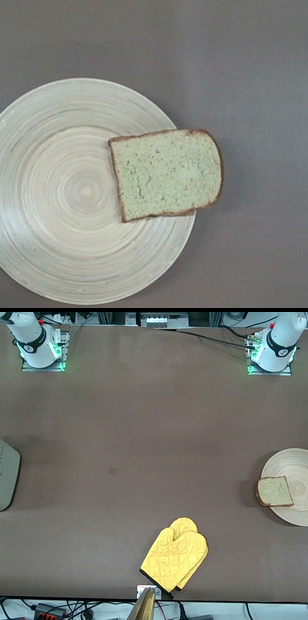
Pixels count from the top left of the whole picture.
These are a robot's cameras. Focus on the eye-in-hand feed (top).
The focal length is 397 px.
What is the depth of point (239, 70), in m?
0.553
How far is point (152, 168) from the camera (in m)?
0.520
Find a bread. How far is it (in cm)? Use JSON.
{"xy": [166, 173], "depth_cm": 51.5}
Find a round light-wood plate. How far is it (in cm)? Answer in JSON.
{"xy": [48, 203], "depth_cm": 55.9}
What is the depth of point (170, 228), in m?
0.542
